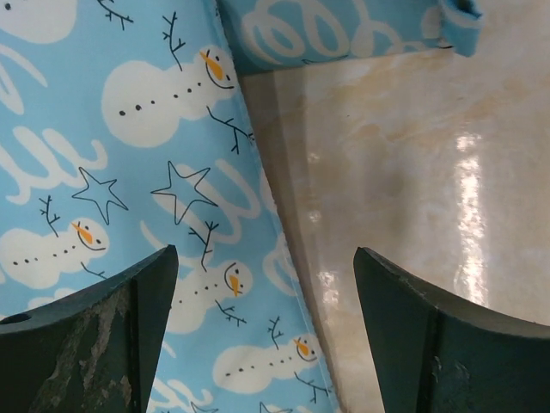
<question>In this picture, how far from the camera is the spot at pixel (367, 73)? Use cm. Format: JSON</question>
<answer>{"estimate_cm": 15.8}</answer>
<question>Please tell me the depth of the spot at pixel (76, 188) as seen from the camera. Use cm. Format: JSON</question>
<answer>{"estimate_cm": 15.1}</answer>
<question>What depth does the camera see the spot at pixel (51, 36) at? Use cm. Format: JSON</question>
<answer>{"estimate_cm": 12.9}</answer>
<question>Any idea how far the spot at pixel (249, 260) is from the spot at pixel (76, 188)? Use cm. Format: JSON</question>
<answer>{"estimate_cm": 8.5}</answer>
<question>is the spot at pixel (64, 162) further away than 30 cm from cam
Format: JSON</question>
<answer>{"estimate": false}</answer>
